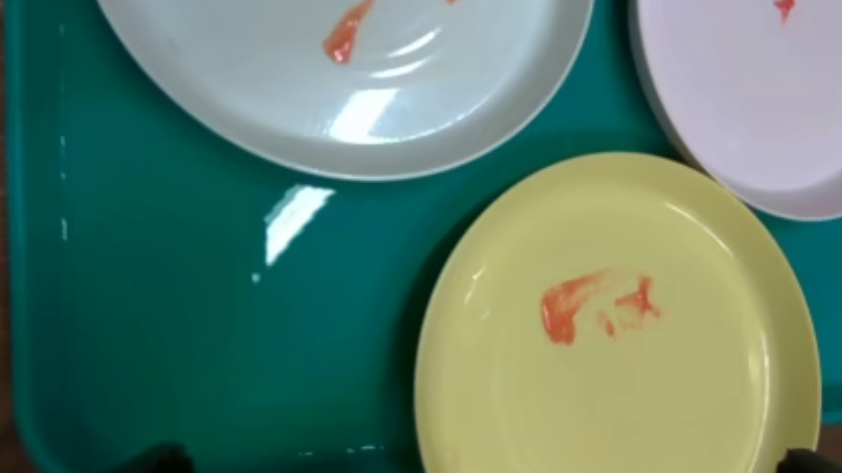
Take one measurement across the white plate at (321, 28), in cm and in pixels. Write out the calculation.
Actual size ≈ 16.8 cm
Endpoints: (114, 28), (585, 28)
Size in the image = 585 - 114 = 471 px
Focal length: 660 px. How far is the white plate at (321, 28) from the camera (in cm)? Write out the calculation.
Distance from the camera = focal length × actual size / size in the image = 660 × 16.8 / 471 = 23.5 cm
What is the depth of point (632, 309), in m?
0.287
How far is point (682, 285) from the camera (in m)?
0.296
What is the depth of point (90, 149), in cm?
22.0
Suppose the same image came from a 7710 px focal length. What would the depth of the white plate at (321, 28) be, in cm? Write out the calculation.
Distance from the camera = focal length × actual size / size in the image = 7710 × 16.8 / 471 = 275.0 cm
